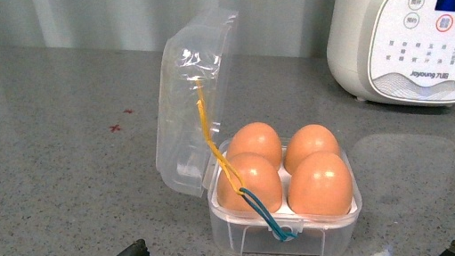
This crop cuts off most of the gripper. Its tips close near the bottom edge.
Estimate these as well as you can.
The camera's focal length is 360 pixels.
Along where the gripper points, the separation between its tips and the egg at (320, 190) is 4.3 inches.
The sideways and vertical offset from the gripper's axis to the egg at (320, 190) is 1.1 inches to the right and 1.8 inches down.
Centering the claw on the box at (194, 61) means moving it 1.6 inches to the left and 1.3 inches up.
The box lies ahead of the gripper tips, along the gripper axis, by 3.8 inches.
